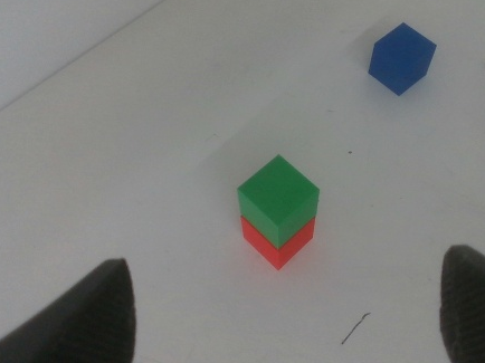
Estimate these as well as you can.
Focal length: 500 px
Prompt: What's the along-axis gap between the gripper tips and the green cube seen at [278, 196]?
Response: 272 millimeters ahead.

